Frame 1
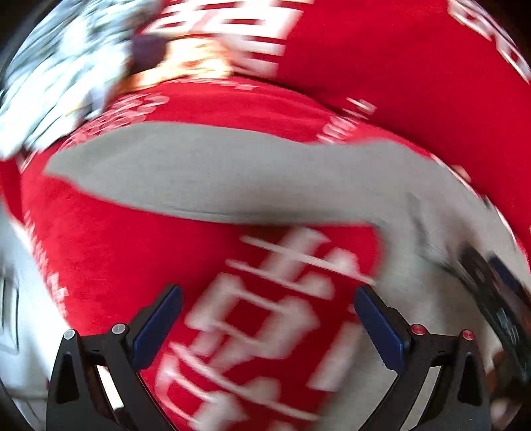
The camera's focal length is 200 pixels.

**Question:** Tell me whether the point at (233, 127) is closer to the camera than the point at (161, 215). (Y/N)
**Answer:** N

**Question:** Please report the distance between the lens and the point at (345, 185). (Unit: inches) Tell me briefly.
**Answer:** Roughly 7.3 inches.

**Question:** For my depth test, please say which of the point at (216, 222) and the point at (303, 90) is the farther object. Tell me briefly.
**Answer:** That would be the point at (303, 90).

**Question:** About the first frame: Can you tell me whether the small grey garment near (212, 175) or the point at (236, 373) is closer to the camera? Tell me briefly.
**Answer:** The point at (236, 373) is in front.

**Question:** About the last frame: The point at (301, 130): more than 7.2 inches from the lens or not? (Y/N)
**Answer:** Y

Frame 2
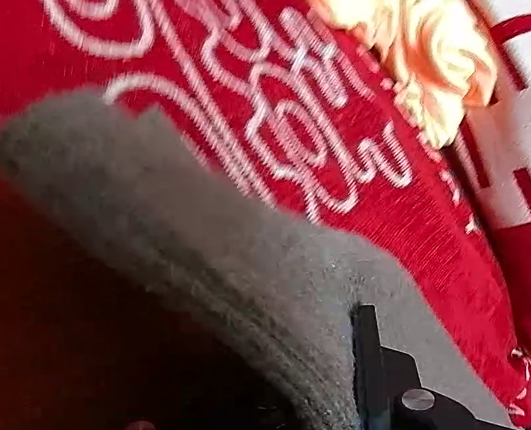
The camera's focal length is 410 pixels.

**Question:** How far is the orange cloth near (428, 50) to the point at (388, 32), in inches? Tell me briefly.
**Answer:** They're about 1.5 inches apart.

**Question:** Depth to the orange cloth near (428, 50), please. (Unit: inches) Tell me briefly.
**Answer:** That's 12.2 inches.

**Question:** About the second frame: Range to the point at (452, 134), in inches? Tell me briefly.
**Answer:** Around 14.0 inches.

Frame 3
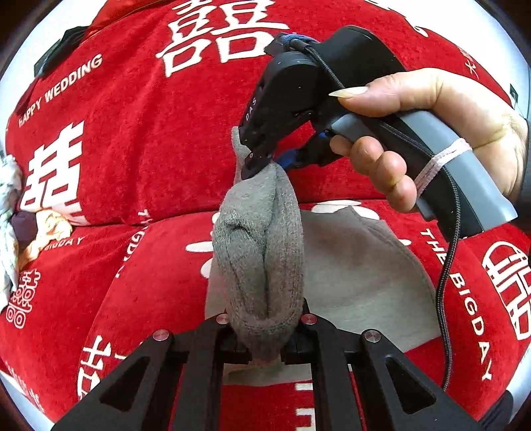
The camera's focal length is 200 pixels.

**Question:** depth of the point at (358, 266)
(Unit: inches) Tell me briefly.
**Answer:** 10.5 inches, roughly.

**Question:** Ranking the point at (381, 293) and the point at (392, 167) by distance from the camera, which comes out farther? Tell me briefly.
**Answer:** The more distant is the point at (381, 293).

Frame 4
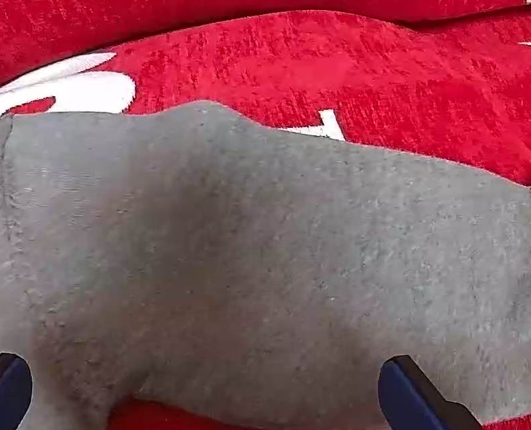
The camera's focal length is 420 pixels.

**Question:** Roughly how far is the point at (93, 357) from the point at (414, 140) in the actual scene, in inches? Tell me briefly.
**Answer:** Somewhere around 7.5 inches.

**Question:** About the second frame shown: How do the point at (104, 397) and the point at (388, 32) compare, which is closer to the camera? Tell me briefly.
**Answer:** Closer: the point at (104, 397)

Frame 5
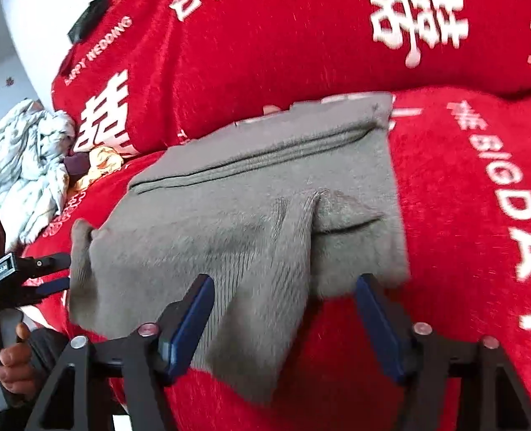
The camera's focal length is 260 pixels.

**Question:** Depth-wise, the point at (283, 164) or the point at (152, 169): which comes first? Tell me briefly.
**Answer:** The point at (283, 164) is nearer the lens.

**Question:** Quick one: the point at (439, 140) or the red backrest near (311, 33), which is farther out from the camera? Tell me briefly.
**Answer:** The red backrest near (311, 33) lies farther out.

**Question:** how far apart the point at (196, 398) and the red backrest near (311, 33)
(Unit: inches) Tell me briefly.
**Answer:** 20.4 inches

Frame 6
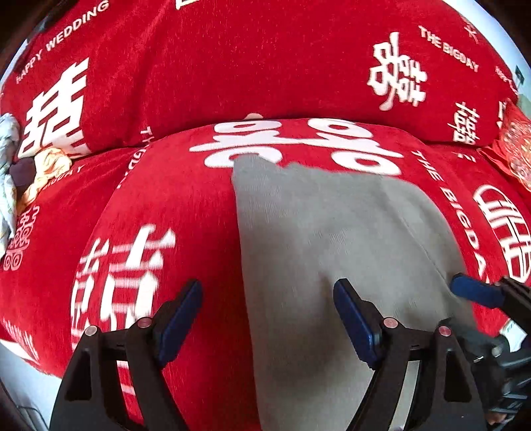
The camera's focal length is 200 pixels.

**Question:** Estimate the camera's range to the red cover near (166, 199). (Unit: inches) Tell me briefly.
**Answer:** Its depth is about 9.8 inches.

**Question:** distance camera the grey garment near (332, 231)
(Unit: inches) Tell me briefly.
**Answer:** About 6.6 inches from the camera.

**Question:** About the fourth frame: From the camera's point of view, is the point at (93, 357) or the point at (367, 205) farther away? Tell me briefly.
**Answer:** My answer is the point at (367, 205).

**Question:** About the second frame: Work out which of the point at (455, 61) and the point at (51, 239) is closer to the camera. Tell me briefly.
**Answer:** Going with the point at (51, 239).

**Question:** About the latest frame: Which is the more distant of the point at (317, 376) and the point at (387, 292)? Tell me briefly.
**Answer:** That's the point at (387, 292).

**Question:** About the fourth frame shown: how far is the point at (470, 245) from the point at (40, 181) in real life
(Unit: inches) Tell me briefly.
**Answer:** Roughly 8.3 inches in a straight line.

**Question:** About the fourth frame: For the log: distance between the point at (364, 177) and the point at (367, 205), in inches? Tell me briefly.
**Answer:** Just about 0.6 inches.

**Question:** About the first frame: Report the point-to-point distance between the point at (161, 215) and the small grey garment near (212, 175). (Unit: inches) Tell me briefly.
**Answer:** I get 2.3 inches.

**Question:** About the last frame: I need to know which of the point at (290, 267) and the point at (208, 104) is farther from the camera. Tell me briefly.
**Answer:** Probably the point at (208, 104).

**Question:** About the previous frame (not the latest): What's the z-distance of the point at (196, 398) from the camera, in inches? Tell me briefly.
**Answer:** Depth: 5.7 inches.

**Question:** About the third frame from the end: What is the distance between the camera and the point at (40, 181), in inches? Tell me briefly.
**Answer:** The point at (40, 181) sits about 7.5 inches away.

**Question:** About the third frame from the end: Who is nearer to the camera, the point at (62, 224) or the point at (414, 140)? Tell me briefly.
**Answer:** The point at (62, 224) is in front.

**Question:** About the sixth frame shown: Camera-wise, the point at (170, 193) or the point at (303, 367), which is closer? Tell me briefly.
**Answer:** The point at (303, 367) is closer.

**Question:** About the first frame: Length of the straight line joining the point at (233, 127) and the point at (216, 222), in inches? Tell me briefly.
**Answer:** Just about 5.3 inches.

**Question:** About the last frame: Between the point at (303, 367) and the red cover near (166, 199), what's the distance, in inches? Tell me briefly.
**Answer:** Approximately 9.7 inches.

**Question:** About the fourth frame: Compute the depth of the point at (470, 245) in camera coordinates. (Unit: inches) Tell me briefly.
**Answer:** About 6.8 inches.

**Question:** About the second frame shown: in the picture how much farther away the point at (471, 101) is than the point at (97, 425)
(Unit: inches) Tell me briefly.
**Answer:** Depth difference is 10.0 inches.

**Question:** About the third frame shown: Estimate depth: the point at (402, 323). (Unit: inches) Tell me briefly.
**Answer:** It's 7.4 inches away.

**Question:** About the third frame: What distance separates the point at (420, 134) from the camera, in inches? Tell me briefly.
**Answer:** 2.8 inches.

